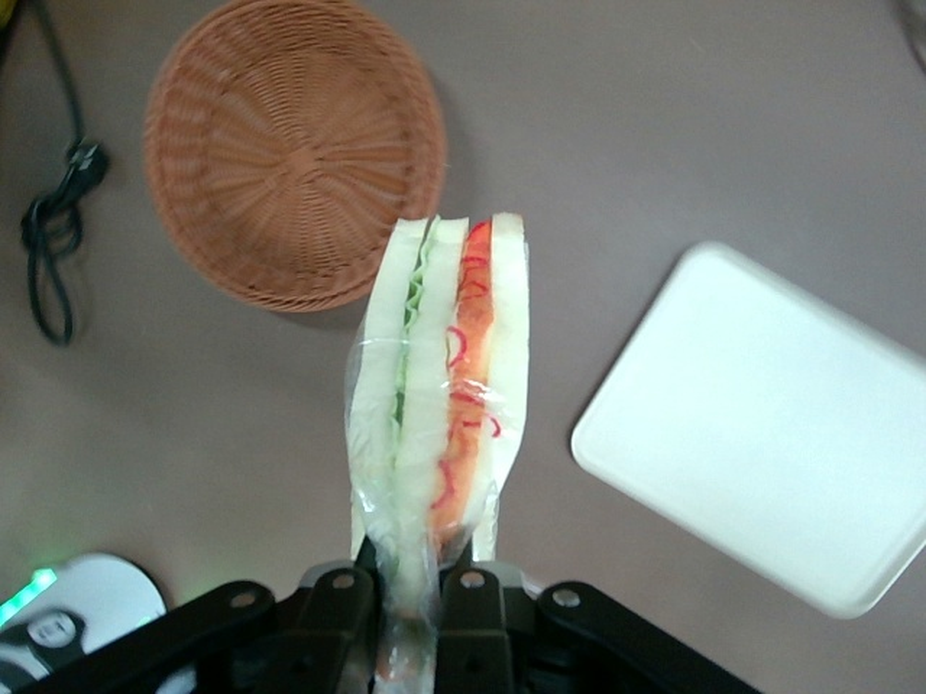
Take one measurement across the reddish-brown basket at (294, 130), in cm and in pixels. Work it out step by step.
Real span ≈ 29.2 cm
Edge pixels: (146, 155), (444, 155)
Span in pixels = 444 − 146 = 298 px
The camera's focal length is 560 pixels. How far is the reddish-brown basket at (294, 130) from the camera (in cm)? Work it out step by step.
Distance = focal length × real span / span in pixels = 560 × 29.2 / 298 = 54.9 cm
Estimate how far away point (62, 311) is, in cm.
63.1
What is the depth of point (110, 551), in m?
0.678
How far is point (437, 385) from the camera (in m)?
0.152
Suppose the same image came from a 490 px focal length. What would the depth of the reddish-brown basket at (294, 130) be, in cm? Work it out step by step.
Distance = focal length × real span / span in pixels = 490 × 29.2 / 298 = 48.0 cm
